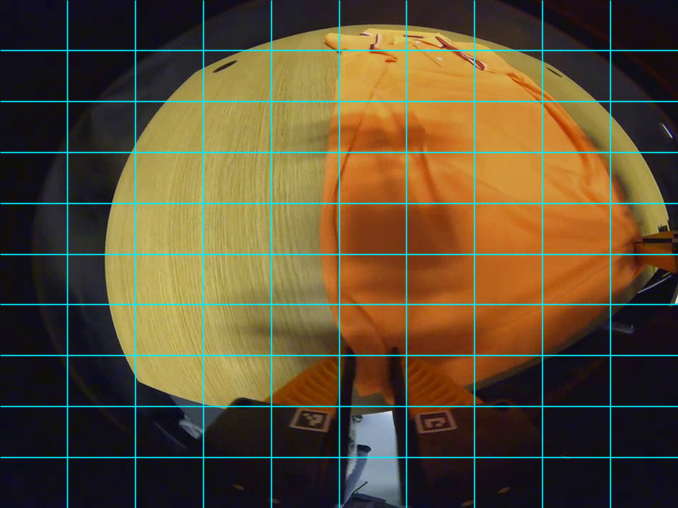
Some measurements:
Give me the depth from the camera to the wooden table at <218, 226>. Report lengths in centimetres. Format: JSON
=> {"result_cm": 17.0}
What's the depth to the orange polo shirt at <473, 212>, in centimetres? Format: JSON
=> {"result_cm": 13.8}
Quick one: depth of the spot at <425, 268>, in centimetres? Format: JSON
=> {"result_cm": 13.9}
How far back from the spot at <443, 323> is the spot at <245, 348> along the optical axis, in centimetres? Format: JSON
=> {"result_cm": 2.5}
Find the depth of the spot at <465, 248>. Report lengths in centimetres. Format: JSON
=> {"result_cm": 13.7}
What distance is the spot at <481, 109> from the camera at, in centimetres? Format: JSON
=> {"result_cm": 15.3}
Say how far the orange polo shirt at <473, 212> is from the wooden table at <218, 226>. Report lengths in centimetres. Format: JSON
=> {"result_cm": 20.0}
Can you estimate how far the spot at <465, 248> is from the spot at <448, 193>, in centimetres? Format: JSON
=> {"result_cm": 4.7}
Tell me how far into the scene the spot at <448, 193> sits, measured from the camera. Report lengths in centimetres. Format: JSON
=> {"result_cm": 14.3}
